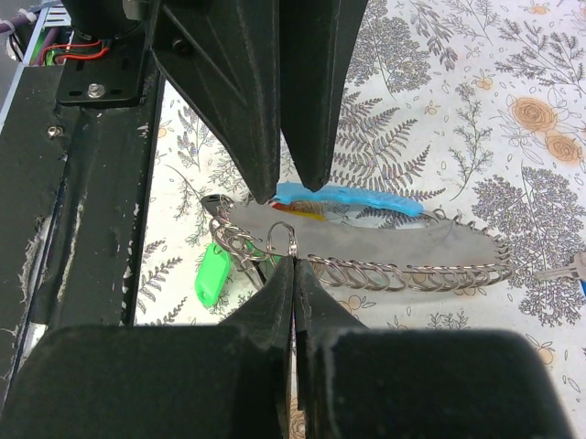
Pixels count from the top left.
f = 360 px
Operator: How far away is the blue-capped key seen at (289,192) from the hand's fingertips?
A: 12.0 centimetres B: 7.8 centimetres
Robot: A
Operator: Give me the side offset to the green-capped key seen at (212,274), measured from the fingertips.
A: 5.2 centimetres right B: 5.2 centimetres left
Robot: B
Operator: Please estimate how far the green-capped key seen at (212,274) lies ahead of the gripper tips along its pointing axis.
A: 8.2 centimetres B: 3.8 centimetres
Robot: B
